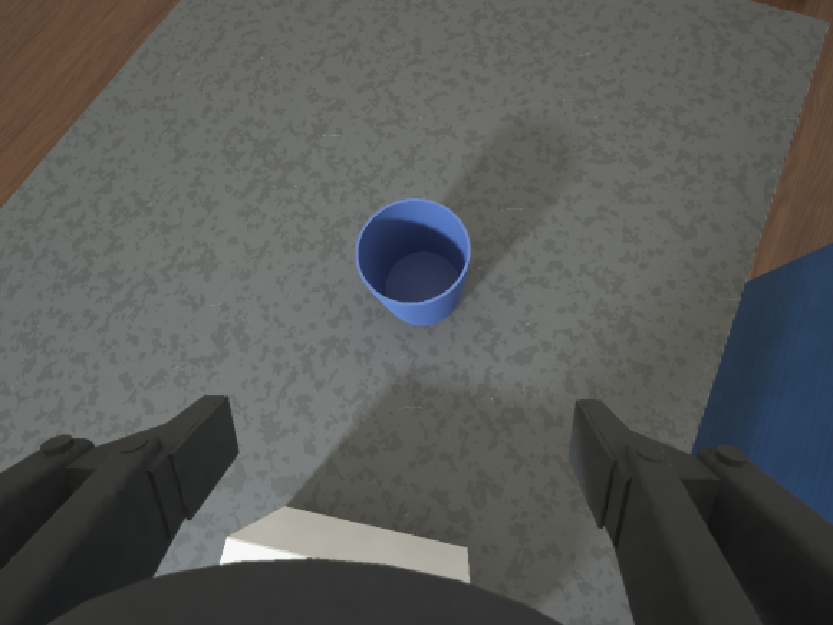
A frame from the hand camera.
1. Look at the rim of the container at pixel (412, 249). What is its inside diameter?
3.0 inches
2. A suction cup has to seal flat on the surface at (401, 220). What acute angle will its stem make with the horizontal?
3°
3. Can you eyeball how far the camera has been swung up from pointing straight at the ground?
16°
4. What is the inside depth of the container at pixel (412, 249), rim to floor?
3.1 inches
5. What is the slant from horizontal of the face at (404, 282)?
0°
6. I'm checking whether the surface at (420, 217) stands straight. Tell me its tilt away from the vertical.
3°
